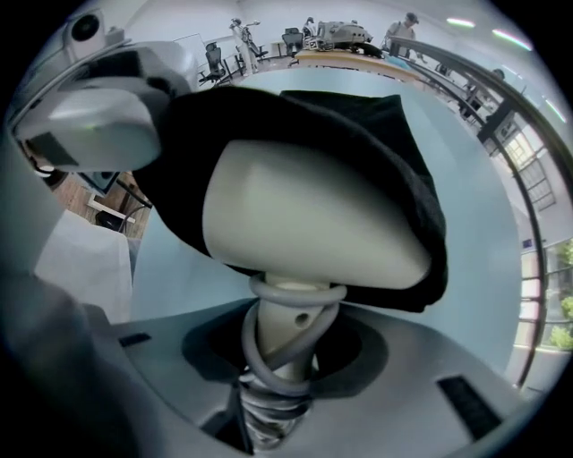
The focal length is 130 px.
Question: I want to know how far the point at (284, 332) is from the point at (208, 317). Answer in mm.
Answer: 45 mm

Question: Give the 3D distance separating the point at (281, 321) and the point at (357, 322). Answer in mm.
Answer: 42 mm

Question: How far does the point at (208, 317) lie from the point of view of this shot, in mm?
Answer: 64 mm

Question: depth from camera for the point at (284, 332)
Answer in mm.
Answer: 67 mm

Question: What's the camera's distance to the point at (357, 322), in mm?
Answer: 61 mm

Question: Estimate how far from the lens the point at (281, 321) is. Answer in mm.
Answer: 68 mm

